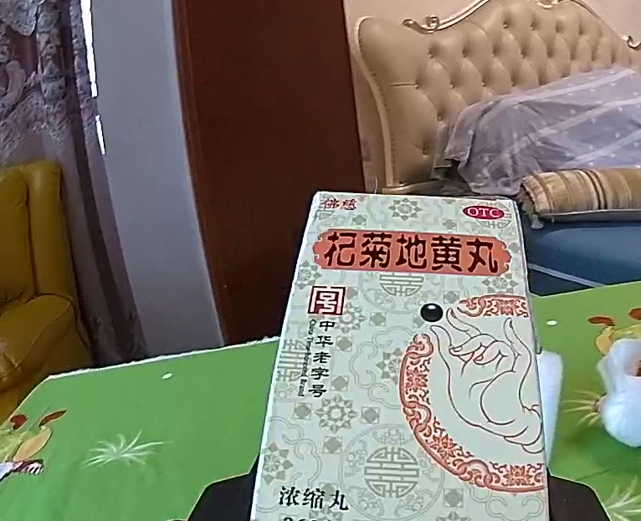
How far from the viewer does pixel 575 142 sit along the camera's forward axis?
5.516 feet

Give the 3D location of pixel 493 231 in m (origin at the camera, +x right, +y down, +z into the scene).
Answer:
(0.040, -0.007, 0.115)

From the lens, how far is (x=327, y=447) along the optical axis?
86 millimetres

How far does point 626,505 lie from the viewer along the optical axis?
22.9 centimetres

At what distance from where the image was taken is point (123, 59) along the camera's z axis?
4.696 ft

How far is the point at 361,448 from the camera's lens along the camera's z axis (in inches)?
3.37

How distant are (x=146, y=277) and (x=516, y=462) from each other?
5.261ft

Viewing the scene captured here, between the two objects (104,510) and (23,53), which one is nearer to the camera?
(104,510)

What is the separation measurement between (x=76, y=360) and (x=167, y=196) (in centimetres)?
56.0

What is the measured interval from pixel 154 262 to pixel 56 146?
0.560m

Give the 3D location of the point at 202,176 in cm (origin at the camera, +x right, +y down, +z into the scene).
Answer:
(-18.2, -12.9, 76.8)

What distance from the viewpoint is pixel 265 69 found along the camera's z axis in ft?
2.494

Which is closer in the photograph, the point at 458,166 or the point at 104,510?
the point at 104,510

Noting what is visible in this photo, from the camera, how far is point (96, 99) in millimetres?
1431

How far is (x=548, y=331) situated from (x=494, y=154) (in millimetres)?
1349

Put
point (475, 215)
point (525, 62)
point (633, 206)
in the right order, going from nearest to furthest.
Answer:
point (475, 215), point (633, 206), point (525, 62)

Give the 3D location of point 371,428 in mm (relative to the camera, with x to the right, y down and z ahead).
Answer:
(9, 30, 88)

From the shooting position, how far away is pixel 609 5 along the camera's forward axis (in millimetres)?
2348

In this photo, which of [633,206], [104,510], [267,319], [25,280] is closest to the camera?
[104,510]

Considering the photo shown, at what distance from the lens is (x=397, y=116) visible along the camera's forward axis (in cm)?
200.8

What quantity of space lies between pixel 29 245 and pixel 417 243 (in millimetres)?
1586

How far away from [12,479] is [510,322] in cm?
44.3

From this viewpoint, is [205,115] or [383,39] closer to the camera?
[205,115]
